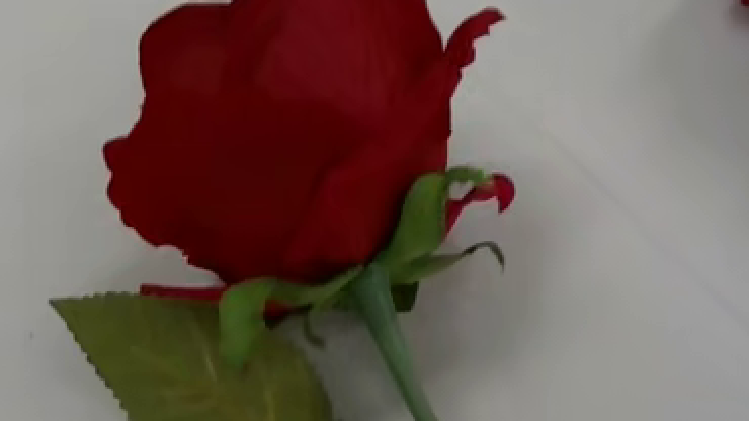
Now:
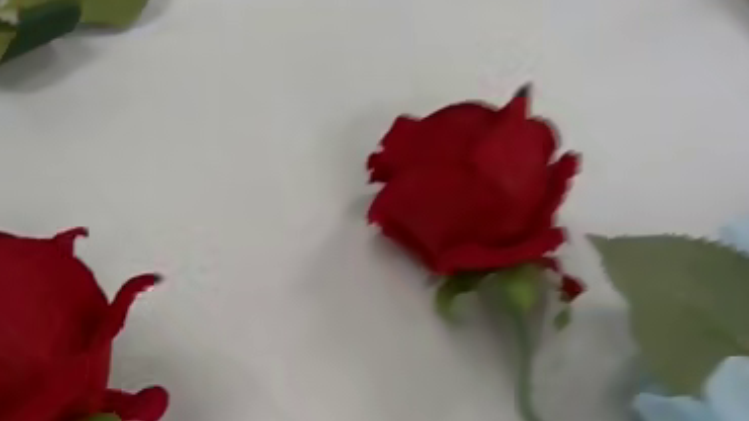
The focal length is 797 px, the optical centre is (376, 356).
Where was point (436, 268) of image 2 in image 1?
out of view
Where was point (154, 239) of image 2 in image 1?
hidden
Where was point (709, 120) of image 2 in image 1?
out of view
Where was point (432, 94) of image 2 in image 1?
out of view
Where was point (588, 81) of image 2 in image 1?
out of view
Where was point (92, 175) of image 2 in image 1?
out of view
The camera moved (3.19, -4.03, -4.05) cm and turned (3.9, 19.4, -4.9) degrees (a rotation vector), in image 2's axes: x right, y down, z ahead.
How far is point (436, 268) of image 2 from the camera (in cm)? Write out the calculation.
In image 1: out of view, so can't triangulate
Depth by eye: about 31.3 cm
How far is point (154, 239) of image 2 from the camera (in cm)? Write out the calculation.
In image 1: hidden, so can't triangulate
Depth by eye: about 28.7 cm
